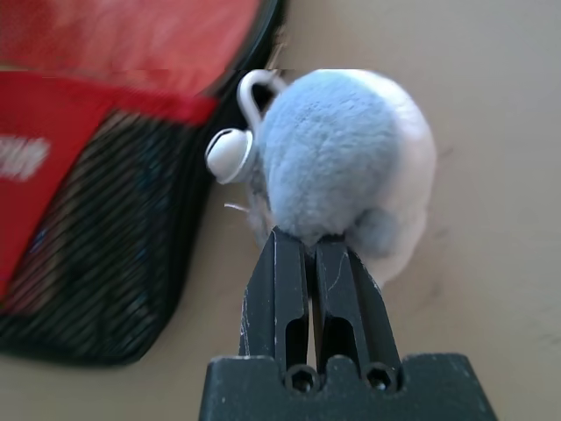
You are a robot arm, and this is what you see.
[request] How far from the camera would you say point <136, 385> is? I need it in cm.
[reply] about 15.7 cm
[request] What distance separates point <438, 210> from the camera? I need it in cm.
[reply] about 16.0 cm
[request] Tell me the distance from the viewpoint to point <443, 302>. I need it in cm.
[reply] about 15.7 cm
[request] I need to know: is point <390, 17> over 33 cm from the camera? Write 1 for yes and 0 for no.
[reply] 0
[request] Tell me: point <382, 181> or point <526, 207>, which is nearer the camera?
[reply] point <382, 181>
